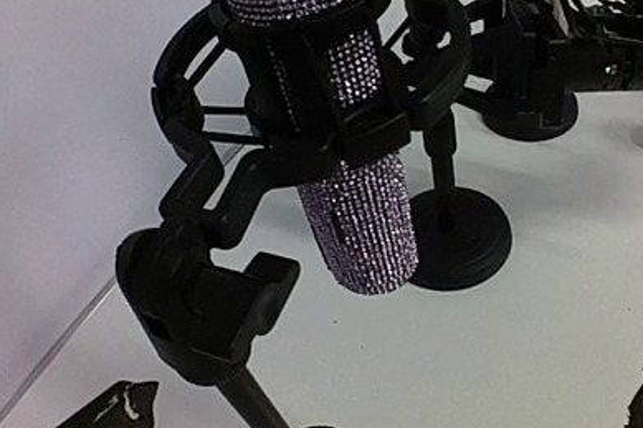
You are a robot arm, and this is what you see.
To push the tripod stand at <210, 290> off the farther of the photo's left and right edges, which side of it do I poke, right or left?
Answer: left
Which border of the image, right or left, is nearer to the tripod stand at <210, 290>?
Answer: left
